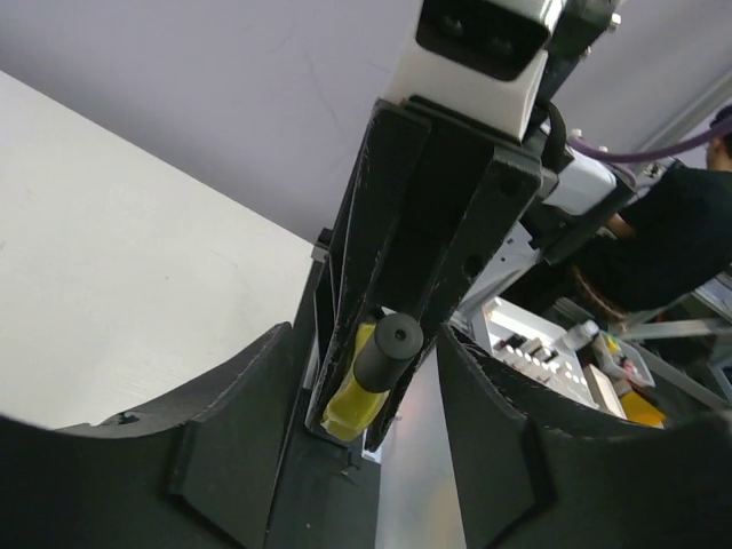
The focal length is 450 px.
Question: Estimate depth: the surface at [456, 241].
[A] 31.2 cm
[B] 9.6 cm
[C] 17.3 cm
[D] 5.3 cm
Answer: [C] 17.3 cm

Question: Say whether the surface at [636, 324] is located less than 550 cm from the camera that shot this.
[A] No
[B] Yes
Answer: [B] Yes

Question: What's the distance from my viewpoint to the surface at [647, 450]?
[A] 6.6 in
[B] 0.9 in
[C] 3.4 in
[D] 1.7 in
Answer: [D] 1.7 in

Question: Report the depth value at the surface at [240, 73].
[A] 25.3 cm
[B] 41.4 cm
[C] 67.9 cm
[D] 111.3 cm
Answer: [C] 67.9 cm

